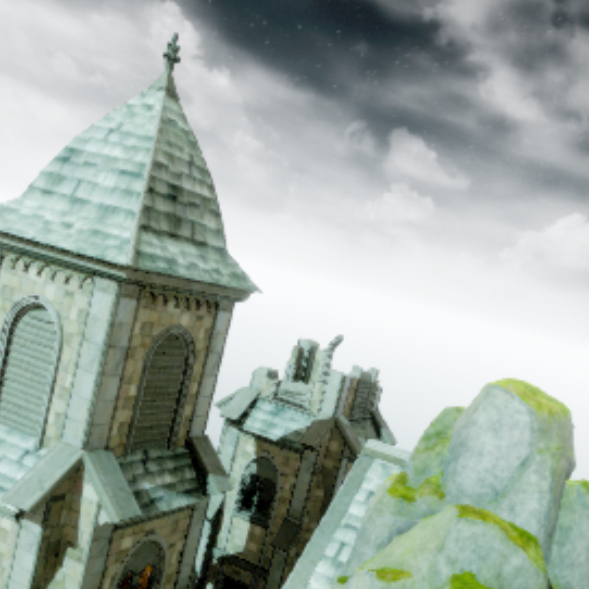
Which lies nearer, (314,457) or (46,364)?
(46,364)

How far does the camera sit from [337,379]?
102 ft

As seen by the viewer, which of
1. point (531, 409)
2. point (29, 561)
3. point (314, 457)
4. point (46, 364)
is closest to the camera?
point (531, 409)

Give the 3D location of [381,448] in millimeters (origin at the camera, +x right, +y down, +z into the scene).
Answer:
(3250, 5748, 24777)

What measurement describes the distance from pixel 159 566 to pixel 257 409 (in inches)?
487

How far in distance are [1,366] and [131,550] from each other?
6094 mm

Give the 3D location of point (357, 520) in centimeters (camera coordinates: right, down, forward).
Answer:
(221, 784, 2308)

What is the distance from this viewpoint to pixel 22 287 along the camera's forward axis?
20004 millimetres

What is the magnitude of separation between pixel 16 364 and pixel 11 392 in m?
0.77

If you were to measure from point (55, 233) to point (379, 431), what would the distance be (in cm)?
2011

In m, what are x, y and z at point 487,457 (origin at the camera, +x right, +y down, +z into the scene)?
(3.90, 3.31, 13.24)

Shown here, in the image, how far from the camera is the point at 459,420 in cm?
1427

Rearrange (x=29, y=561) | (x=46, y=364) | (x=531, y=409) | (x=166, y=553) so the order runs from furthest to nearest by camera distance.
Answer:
(x=166, y=553)
(x=46, y=364)
(x=29, y=561)
(x=531, y=409)

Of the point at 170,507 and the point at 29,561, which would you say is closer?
the point at 29,561

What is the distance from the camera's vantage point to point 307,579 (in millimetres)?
21916

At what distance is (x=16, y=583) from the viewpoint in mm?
18142

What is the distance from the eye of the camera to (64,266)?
63.0 feet

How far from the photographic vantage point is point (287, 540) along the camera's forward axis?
3027 cm

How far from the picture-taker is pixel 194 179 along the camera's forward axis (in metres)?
21.4

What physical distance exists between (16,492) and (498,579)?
12.2 metres

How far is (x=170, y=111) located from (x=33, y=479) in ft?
34.9

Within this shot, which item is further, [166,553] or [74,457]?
[166,553]

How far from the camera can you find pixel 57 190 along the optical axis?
67.5 feet
